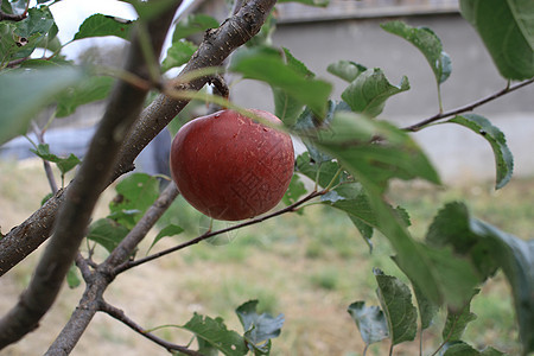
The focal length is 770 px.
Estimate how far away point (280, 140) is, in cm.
48.7
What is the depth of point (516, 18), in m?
0.39
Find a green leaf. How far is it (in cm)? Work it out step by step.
Pixel: (373, 154)
Edges: (319, 132), (438, 177)
Span in pixels = sqrt((438 - 319)**2 + (177 - 132)**2) = 127 px
Real span ~ 5.8 cm
Distance = focal length * real span / span in pixels = 770 * 5.8 / 127 = 35.2 cm
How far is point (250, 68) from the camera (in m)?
0.34
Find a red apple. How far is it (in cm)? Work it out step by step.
Pixel: (231, 164)
Edges: (171, 160), (292, 167)
Span in pixels = sqrt((292 - 171)**2 + (167 - 160)**2) = 121 px
Real span ~ 7.5 cm
Distance = focal length * real span / span in pixels = 770 * 7.5 / 121 = 47.7 cm
